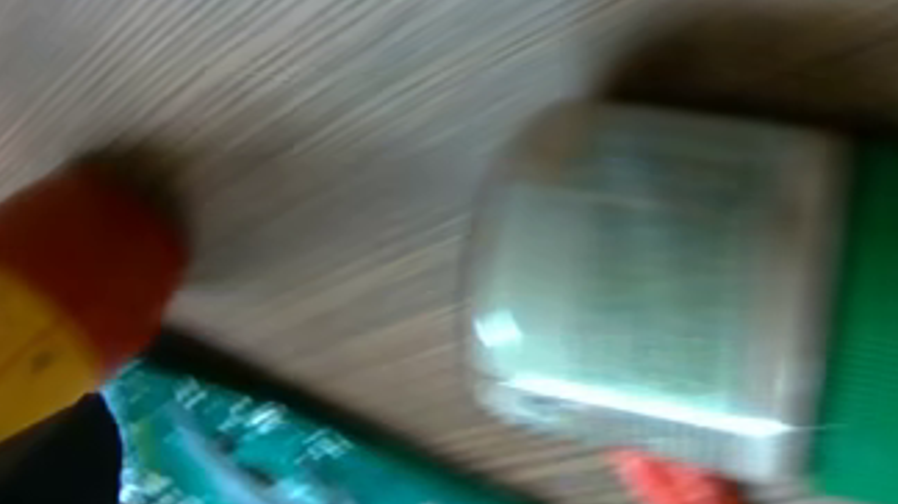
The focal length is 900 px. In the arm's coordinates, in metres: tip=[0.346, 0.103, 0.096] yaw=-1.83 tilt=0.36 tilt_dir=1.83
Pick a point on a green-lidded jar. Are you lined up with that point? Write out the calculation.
Green-lidded jar: pixel (722, 261)
Going straight down, the gripper lands at: (724, 3)
Gap right in the image ≈ 0.010 m
Gap up in the image ≈ -0.025 m
Image right, in the arm's axes = (cos(yaw), sin(yaw)) = (cos(-1.83), sin(-1.83)) = (-0.256, -0.967)
Image up, in the arm's axes = (-sin(yaw), cos(yaw)) = (0.967, -0.256)
Move = gap right * image right + gap up * image up = 0.010 * (-0.256, -0.967) + (-0.025) * (0.967, -0.256) = (-0.027, -0.003) m
Target = tip + move = (0.346, 0.103) + (-0.027, -0.003) = (0.319, 0.100) m
Distance to move = sqrt((-0.027)^2 + (-0.003)^2) = 0.027 m
Lined up (within 0.02 m)? 0.027 >= 0.02, so no
